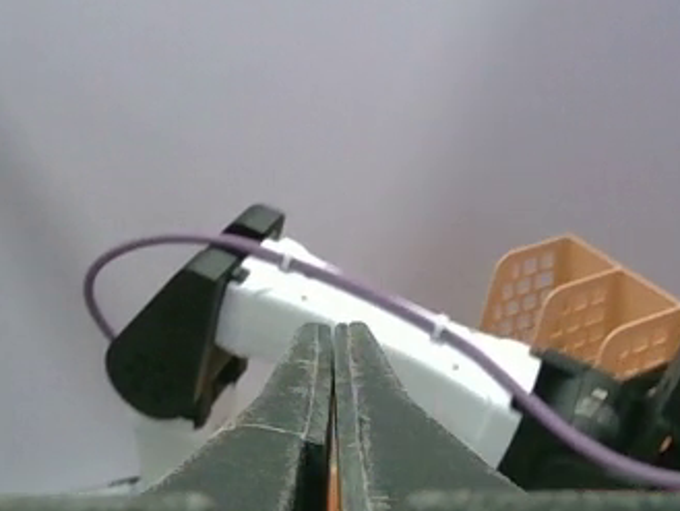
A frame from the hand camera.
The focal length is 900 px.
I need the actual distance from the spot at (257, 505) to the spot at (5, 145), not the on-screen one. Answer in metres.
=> About 0.818 m.
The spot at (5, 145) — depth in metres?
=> About 0.826 m.
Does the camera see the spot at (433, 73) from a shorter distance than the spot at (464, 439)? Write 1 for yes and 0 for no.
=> 0
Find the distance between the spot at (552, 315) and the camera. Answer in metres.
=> About 0.849 m.
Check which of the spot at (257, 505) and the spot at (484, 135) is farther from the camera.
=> The spot at (484, 135).
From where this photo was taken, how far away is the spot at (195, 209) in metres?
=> About 0.903 m.
